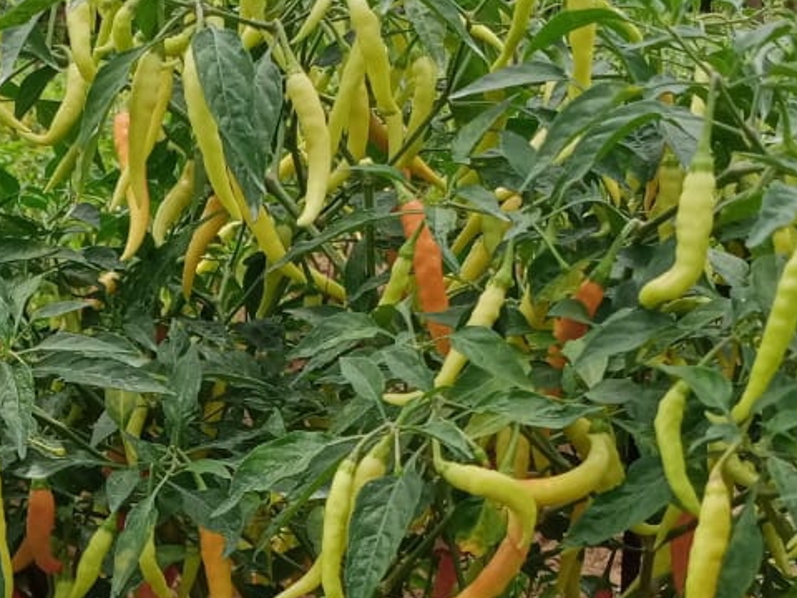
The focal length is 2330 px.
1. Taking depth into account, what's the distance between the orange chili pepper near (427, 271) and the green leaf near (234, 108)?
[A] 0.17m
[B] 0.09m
[A]
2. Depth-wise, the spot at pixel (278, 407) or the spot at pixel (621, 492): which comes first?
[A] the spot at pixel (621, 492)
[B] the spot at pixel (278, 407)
[A]
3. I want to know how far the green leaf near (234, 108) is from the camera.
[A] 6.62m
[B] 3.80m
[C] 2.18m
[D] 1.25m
[D]
